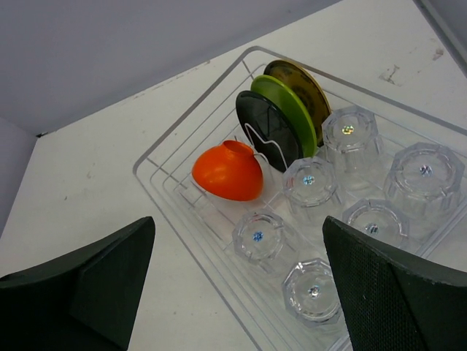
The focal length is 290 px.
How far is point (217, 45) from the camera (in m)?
0.731
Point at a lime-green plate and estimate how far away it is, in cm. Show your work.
Pixel: (266, 85)
Edge pixels: (260, 75), (317, 146)
Size in pixels = √((317 - 260)² + (146 - 75)²) = 91 px
Actual size ≈ 13.2 cm
Distance = focal length · actual size / size in pixels = 290 · 13.2 / 91 = 42.1 cm
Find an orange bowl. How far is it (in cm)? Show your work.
Pixel: (228, 171)
Edge pixels: (198, 158), (263, 180)
Size in pixels = √((263 - 198)² + (180 - 158)²) = 69 px
Actual size ≈ 10.1 cm
Distance = focal length · actual size / size in pixels = 290 · 10.1 / 69 = 42.4 cm
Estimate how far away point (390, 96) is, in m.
0.467
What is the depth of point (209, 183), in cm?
39.7
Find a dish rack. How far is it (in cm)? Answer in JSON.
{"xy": [203, 219], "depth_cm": 51.4}
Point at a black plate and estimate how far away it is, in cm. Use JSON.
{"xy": [257, 111], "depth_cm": 41.7}
